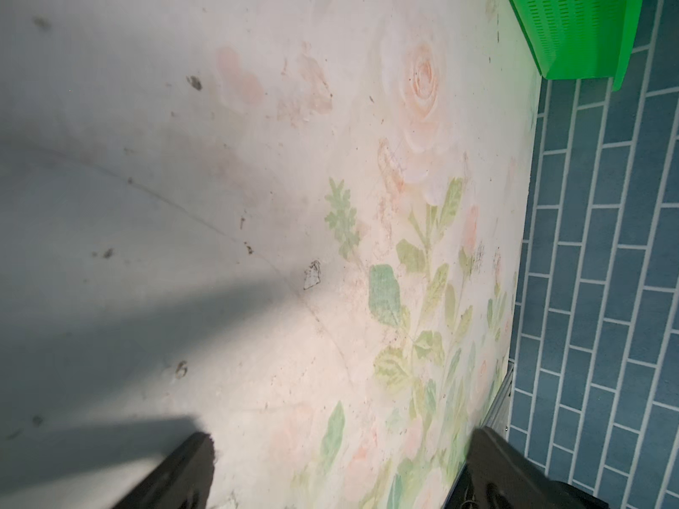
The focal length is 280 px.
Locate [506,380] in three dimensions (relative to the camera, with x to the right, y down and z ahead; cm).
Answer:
(35.8, 25.3, 59.3)

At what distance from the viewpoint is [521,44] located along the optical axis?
343 millimetres

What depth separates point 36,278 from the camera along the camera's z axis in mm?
63

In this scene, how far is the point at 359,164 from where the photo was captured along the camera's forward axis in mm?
142

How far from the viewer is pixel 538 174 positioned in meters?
0.542

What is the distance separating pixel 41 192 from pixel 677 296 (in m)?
0.721

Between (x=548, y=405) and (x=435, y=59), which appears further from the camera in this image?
(x=548, y=405)

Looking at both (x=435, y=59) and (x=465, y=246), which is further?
(x=465, y=246)

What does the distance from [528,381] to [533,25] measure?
604mm

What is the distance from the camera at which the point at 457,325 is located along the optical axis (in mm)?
292

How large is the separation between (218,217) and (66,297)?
4.1 centimetres

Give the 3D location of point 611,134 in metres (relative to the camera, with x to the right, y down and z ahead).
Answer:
(0.452, -0.185, 0.472)

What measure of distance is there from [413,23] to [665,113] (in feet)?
1.734

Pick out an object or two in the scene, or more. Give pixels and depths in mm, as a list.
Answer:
- table [165, 176]: 79 mm

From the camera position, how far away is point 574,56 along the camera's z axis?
0.378 meters

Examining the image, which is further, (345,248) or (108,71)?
(345,248)

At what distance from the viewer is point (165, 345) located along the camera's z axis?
83 mm

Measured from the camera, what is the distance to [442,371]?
27.5cm
